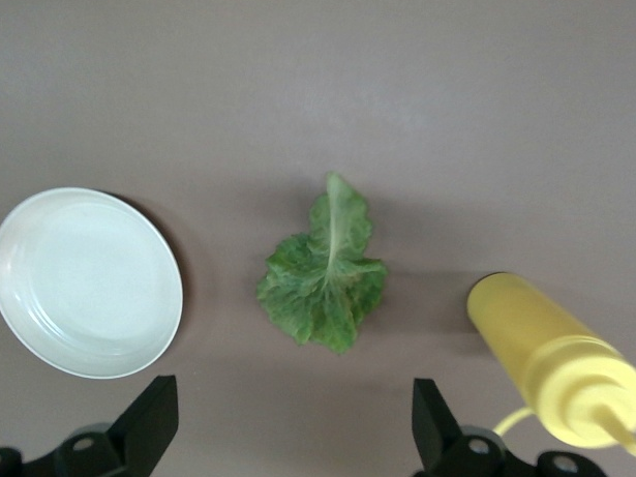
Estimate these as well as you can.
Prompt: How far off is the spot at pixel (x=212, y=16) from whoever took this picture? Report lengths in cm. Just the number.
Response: 35.8

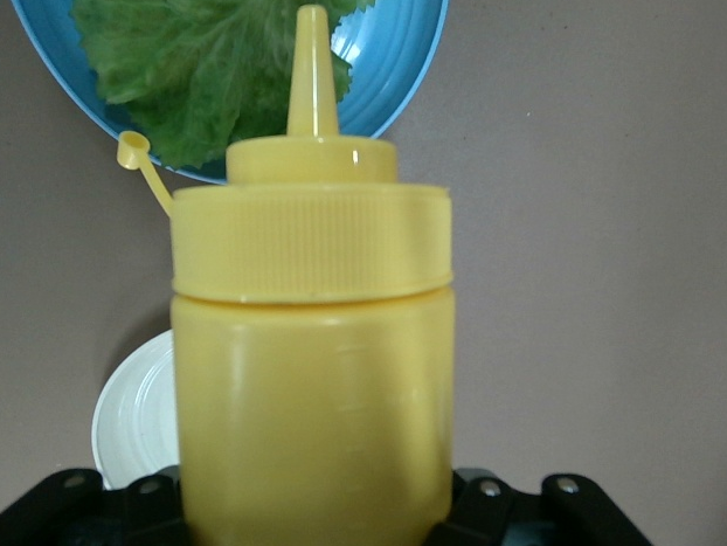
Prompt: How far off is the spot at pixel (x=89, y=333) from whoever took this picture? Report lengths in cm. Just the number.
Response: 28.5

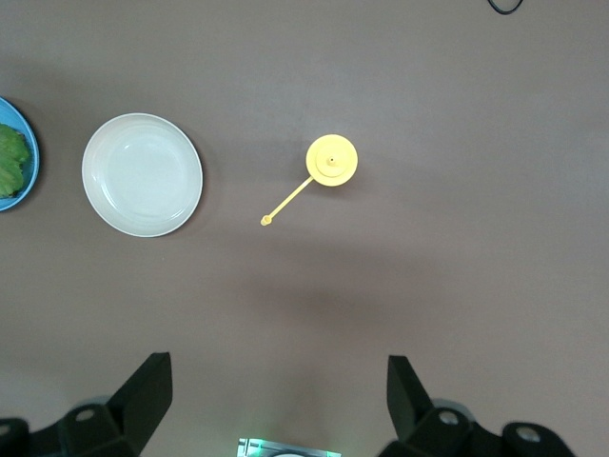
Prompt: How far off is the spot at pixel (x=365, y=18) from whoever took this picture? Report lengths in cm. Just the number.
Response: 56.2

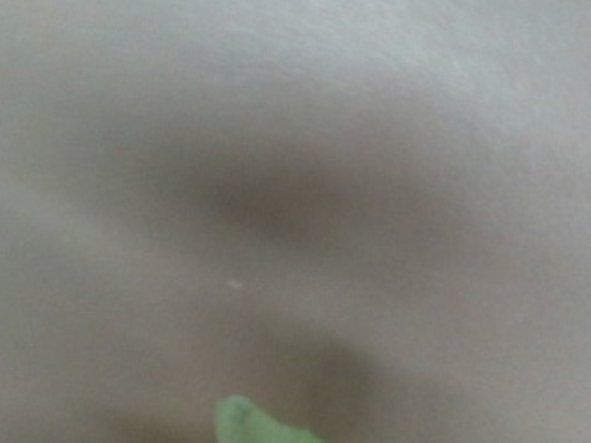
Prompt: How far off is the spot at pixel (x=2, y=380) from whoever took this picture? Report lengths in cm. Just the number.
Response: 21.1

